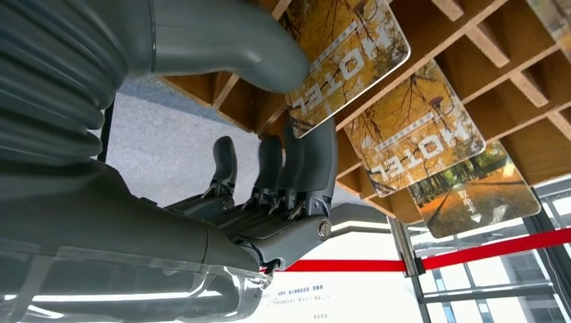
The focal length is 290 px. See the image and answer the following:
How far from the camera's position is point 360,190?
16.9 centimetres

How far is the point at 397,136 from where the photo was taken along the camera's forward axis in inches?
4.93

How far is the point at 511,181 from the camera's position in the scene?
0.13 meters

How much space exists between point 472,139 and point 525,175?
47mm

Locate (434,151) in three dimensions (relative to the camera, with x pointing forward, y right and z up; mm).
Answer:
(115, 60, 5)

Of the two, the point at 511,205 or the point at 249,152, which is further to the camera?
the point at 249,152

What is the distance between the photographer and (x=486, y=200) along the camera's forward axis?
136 millimetres

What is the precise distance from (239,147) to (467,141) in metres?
1.73

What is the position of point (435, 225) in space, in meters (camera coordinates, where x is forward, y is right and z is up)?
(0.155, 0.081, -0.033)

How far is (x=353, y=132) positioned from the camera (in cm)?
14.2

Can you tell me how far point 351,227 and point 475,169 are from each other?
3.51 metres

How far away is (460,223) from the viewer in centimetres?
14.6

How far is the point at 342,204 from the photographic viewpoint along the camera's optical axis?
351.7 centimetres

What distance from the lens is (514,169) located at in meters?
0.13

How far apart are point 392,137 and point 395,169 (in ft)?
0.05

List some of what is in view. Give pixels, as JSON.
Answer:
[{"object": "card", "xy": [346, 57]}]
